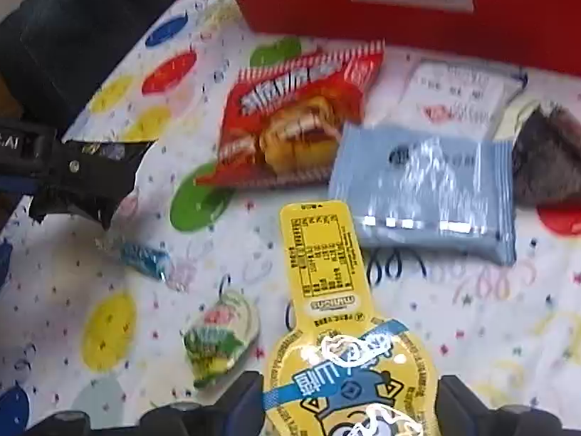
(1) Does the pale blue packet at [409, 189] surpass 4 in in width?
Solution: no
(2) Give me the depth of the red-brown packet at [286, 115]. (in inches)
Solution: roughly 10.4 in
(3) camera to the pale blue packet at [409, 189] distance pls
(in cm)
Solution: roughly 23.1 cm
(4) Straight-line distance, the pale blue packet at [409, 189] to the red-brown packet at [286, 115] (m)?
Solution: roughly 0.080 m
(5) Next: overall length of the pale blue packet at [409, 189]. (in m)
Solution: roughly 0.083 m
